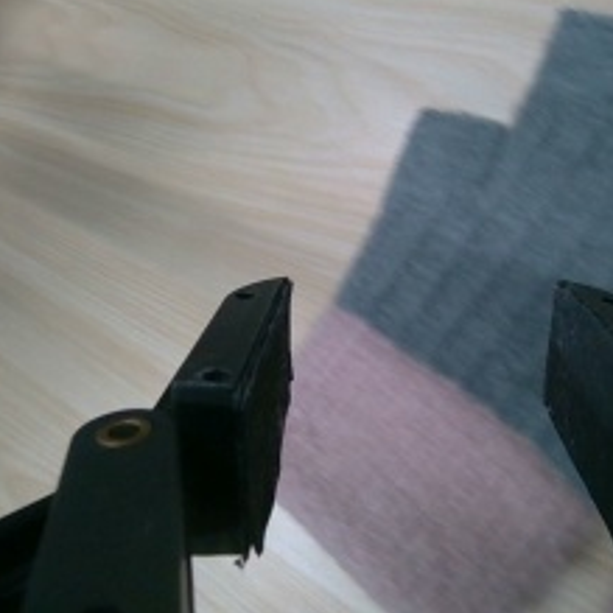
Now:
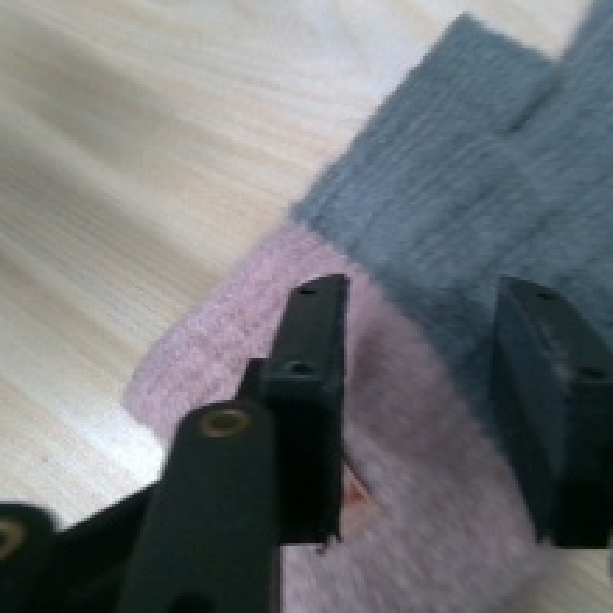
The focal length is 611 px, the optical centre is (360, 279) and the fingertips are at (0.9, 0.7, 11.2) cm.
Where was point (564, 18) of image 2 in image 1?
[527, 60]
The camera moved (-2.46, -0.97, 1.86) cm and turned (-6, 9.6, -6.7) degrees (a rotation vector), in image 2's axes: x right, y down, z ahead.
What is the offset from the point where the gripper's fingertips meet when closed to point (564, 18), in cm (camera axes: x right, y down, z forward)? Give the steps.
Match in image 1: (527, 60)
Lens distortion: small
Without the rotation = (527, 60) rotated by (6, -9.6, 6.7) degrees = (454, 10)
Disparity in x = 454 − 564 = -110 px
Pixels from centre = 454 − 360 = 94 px
Depth = (focal length × move right − pixels from centre × move ahead) ÷ disparity = (611 × (-2.46) − 94 × 1.86) ÷ (-110) = (-1503.06 − 174.84) ÷ (-110) = -1677.9 ÷ (-110) = 15.3 cm
Right of the camera = (x − centre x) × depth ÷ focal length = (564 − 360) × 15.3 ÷ 611 = 5.1 cm
Down from the camera = (y − centre y) × depth ÷ focal length = (18 − 279) × 15.3 ÷ 611 = -6.5 cm
Offset = (right, down, depth) − fingertips = (5.1, -6.5, 15.3) − (0.9, 0.7, 11.2) = (4.2, -7.2, 4.1) cm
Between the fingers? no
